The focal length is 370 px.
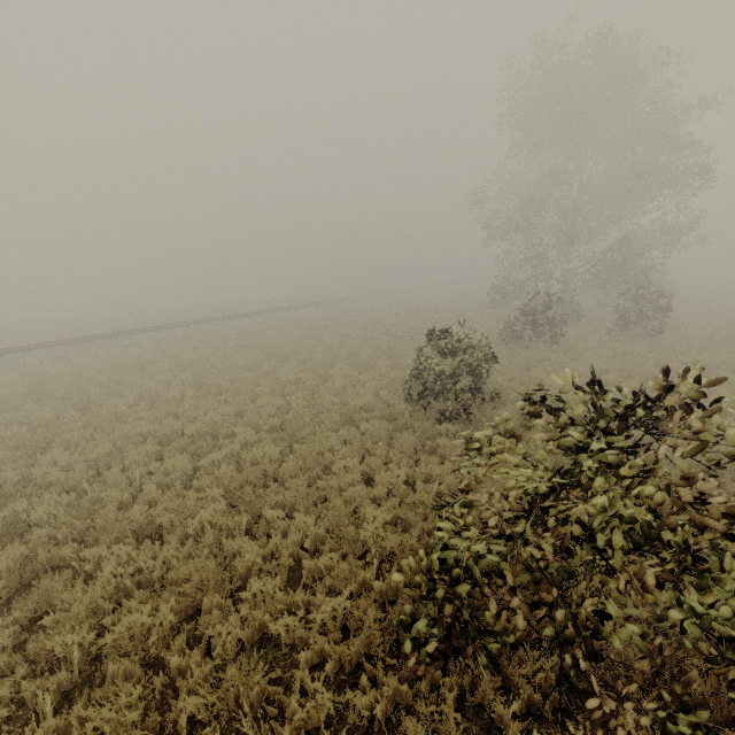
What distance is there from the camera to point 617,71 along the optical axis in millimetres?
23453

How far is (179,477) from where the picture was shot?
8562mm

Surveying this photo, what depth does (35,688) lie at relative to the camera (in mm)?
4320

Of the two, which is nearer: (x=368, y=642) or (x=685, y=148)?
(x=368, y=642)

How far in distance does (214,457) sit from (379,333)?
1623cm

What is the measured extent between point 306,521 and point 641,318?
70.3 ft

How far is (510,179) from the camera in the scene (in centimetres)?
3120

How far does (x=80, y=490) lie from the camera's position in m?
8.33

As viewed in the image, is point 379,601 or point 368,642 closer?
point 368,642

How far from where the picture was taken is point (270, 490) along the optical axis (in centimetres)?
732

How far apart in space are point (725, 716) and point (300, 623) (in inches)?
181

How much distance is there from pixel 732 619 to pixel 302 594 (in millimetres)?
4701

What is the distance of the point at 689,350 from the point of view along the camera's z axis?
56.7 feet

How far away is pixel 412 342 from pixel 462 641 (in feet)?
53.7

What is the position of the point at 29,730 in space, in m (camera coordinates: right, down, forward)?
(-3.59, 3.86, 3.90)

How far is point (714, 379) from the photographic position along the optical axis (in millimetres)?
3166

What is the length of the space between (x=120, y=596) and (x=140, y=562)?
0.51 metres

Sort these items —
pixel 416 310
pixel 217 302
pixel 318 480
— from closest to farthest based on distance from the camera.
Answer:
pixel 318 480 < pixel 416 310 < pixel 217 302

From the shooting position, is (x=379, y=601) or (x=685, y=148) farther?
(x=685, y=148)

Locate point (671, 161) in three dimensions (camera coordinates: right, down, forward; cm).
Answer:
(1924, -1306, 2328)

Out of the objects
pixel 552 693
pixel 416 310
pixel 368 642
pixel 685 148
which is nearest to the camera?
pixel 552 693
